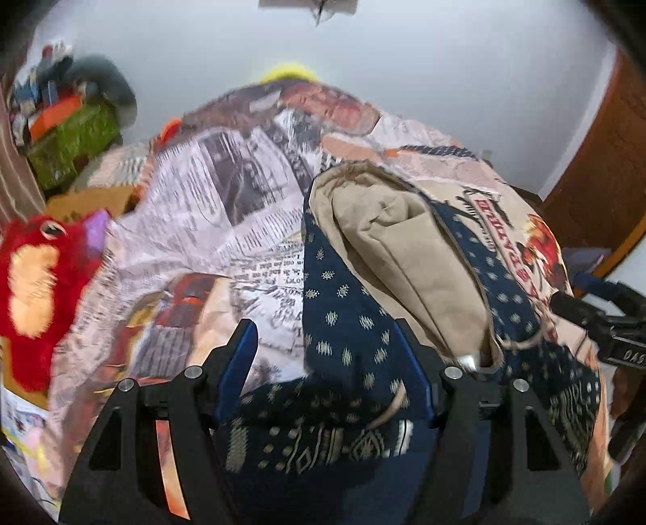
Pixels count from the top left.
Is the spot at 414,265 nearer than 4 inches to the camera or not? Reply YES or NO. NO
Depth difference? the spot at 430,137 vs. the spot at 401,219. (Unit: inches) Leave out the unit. 9.8
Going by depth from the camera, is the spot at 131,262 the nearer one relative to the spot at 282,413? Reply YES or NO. NO
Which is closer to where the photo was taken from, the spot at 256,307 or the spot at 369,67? spot at 256,307
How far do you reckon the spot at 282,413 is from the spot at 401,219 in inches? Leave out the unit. 7.9
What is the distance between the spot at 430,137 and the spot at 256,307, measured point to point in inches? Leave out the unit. 18.9
